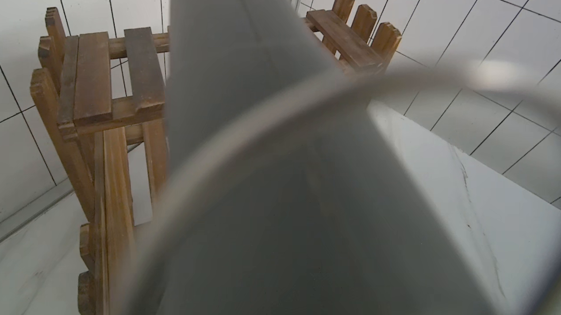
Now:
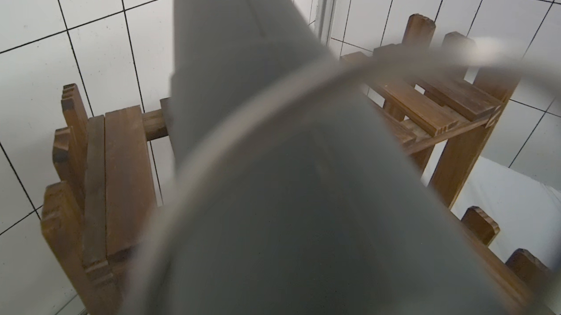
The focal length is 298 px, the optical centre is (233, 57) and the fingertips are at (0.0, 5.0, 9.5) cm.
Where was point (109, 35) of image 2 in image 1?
out of view
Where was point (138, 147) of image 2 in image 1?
[102, 60]
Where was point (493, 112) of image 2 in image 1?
[376, 67]
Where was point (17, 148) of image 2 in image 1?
[7, 58]
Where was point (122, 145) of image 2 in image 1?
[91, 57]
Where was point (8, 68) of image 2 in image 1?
out of view
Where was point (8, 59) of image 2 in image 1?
out of view
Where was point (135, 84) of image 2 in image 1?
[109, 18]
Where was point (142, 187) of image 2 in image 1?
[102, 85]
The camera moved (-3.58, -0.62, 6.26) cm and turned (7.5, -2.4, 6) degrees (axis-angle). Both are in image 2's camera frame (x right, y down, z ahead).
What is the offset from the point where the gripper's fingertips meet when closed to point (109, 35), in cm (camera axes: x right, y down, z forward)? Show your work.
Match in image 1: out of view, so can't triangulate
Depth ≈ 28.9 cm
Right of the camera ≈ -12.1 cm
Down from the camera ≈ -2.0 cm
Offset = (right, down, depth) - fingertips = (-12.1, -2.0, 28.9) - (0.0, 5.0, 9.5) = (-12.1, -7.0, 19.4) cm
Between the fingers? no
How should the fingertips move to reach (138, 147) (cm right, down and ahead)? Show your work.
Match in image 1: (102, 60)
Lens distortion: small, but non-square pixels can throw off triangulation
Depth ≈ 18.3 cm
Right of the camera ≈ -5.9 cm
Down from the camera ≈ 5.2 cm
Offset = (right, down, depth) - fingertips = (-5.9, 5.2, 18.3) - (0.0, 5.0, 9.5) = (-5.9, 0.2, 8.8) cm
Between the fingers? no
